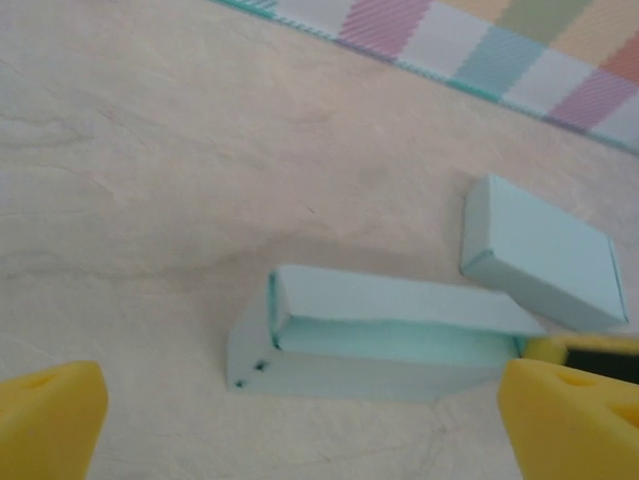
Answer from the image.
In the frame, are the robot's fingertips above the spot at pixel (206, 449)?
yes

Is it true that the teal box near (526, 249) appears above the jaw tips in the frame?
yes

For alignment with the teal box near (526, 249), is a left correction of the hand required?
no

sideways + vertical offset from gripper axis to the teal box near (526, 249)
right 0.208 m; down 0.115 m

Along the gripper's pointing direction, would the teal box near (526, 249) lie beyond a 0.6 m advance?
no

